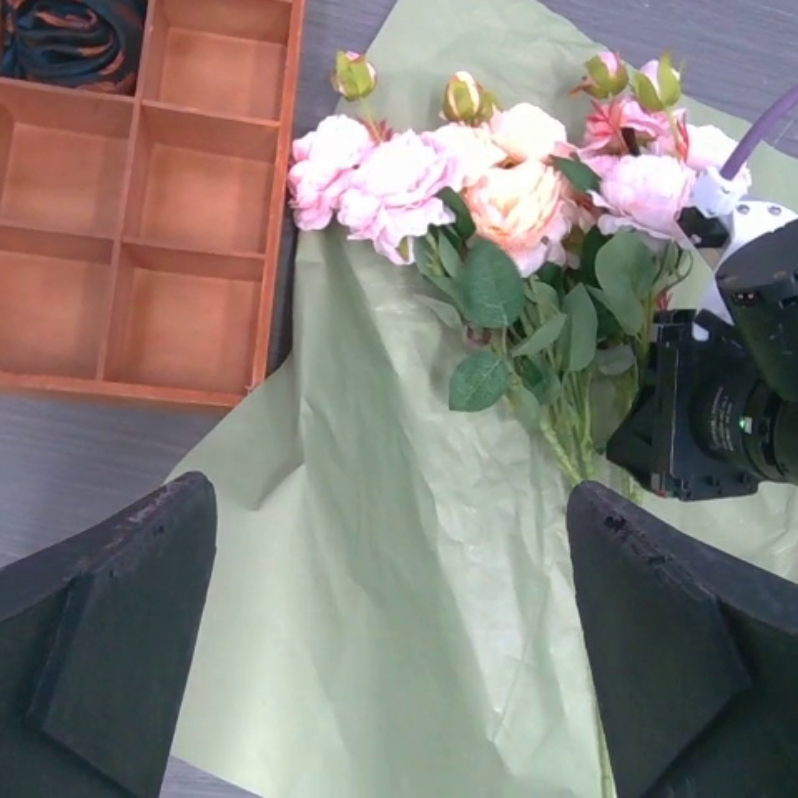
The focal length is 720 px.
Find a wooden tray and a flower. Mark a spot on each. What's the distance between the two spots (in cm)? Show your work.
Wooden tray: at (25, 233), depth ≈ 40.2 cm
Flower: at (388, 208), depth ≈ 40.0 cm
Difference in the image plane ≈ 20.4 cm
Depth difference = 40.2 - 40.0 = 0.2 cm
Distance = sqrt(difference in the image plane^2 + depth difference^2) = sqrt(20.4^2 + 0.2^2) = 20.4 cm
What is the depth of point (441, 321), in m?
0.47
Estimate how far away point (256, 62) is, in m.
0.47
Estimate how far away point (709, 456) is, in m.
0.36
